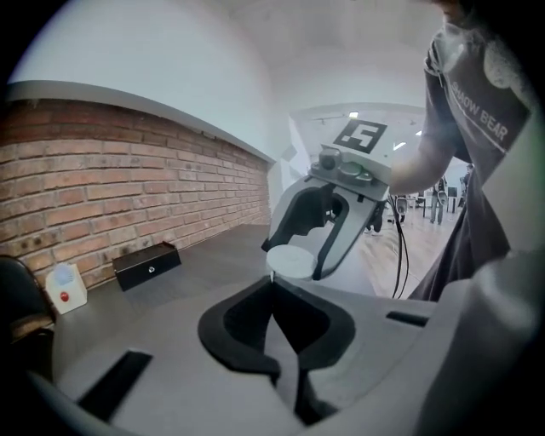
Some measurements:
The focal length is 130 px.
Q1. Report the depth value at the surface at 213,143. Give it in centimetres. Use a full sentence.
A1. The surface at 213,143 lies at roughly 78.4 cm from the camera.

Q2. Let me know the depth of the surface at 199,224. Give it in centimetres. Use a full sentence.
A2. The estimated depth of the surface at 199,224 from the camera is 70.2 cm.

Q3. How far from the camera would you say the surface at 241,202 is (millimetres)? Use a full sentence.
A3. The estimated depth of the surface at 241,202 from the camera is 1110 mm.

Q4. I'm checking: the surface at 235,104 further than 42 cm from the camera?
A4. Yes.

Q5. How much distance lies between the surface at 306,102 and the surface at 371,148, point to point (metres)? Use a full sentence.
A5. The vector from the surface at 306,102 to the surface at 371,148 has a length of 1.966 m.

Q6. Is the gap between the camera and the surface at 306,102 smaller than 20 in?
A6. No.

